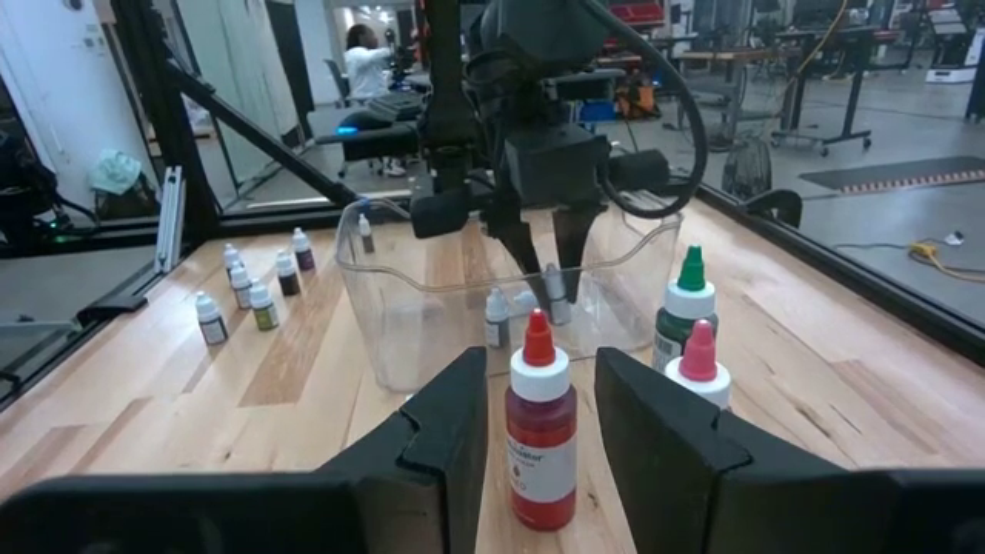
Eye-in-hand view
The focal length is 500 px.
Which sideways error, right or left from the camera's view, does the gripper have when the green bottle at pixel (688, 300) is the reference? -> left
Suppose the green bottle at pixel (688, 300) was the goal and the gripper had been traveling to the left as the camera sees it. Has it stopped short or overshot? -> overshot
